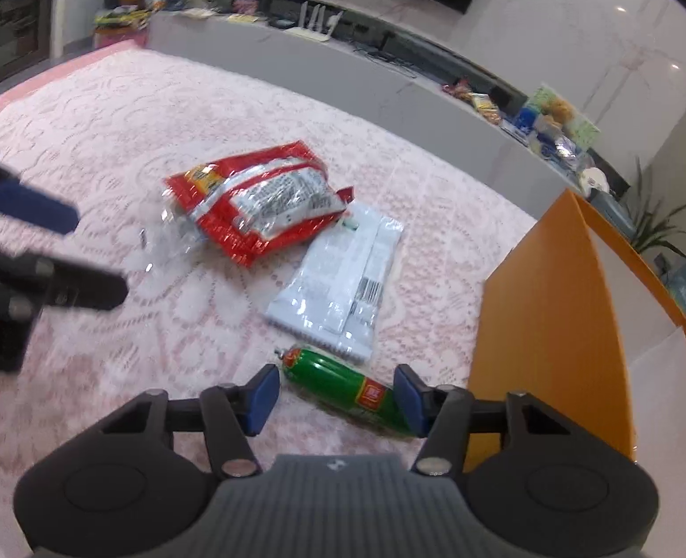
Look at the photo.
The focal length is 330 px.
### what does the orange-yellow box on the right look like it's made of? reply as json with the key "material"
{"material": "cardboard"}

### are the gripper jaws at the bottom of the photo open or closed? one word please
open

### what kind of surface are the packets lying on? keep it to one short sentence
they're on a table with a pale pink and white patterned covering.

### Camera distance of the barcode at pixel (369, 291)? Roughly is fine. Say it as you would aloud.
Twenty-one centimetres

